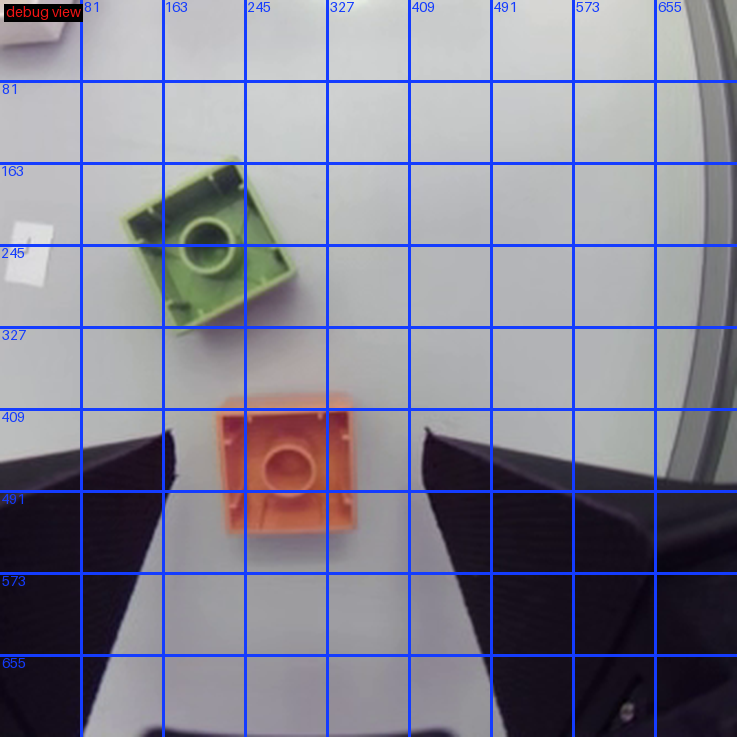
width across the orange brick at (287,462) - 3.0cm
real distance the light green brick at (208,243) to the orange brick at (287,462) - 5.6cm
